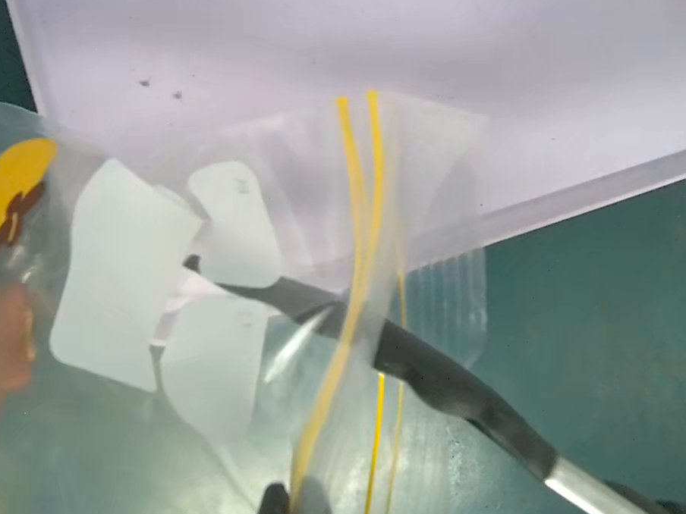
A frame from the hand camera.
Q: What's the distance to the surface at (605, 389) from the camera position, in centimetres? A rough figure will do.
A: It's about 31 cm away.
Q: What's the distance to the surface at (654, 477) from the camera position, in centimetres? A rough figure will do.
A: It's about 33 cm away.
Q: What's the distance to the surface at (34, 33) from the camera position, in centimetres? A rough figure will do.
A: It's about 20 cm away.
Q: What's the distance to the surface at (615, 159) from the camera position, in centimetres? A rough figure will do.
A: It's about 30 cm away.
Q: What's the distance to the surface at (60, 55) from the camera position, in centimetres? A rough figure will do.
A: It's about 20 cm away.
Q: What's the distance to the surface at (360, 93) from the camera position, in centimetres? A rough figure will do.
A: It's about 24 cm away.
